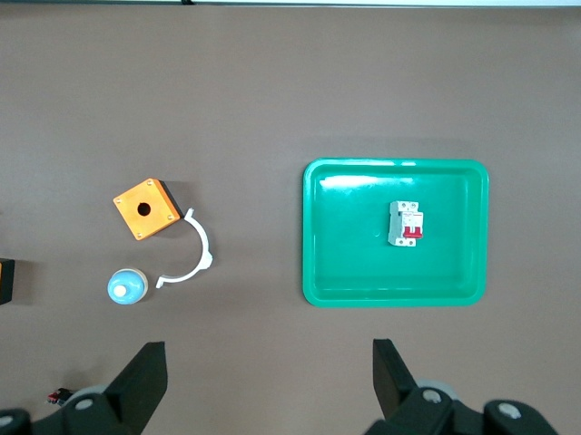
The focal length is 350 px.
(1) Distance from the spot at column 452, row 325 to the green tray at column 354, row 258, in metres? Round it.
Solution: 0.23 metres
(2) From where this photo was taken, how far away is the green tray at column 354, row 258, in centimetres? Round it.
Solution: 65 centimetres
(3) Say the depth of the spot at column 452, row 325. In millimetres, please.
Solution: 661 millimetres
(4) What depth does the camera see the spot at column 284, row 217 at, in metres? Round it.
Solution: 0.64 metres
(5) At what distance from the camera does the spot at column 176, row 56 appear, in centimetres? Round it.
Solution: 61 centimetres
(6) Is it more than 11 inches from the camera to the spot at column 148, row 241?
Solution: yep
